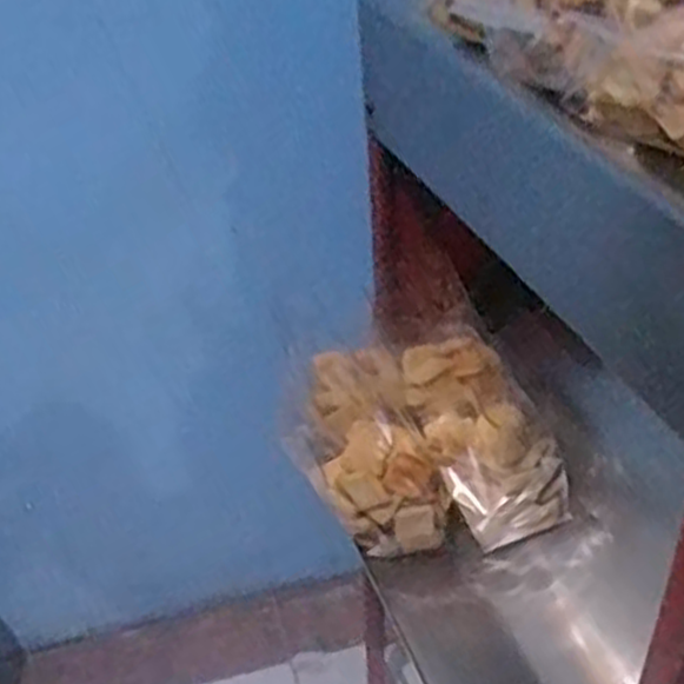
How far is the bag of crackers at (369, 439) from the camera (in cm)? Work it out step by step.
Edges: (322, 351), (402, 554)
Physical span ≈ 21.1 cm
Span in pixels = √((402 - 322)² + (554 - 351)²) = 218 px
Focal length ≈ 920 px
Depth = focal length · physical span / span in pixels = 920 · 21.1 / 218 = 89.0 cm
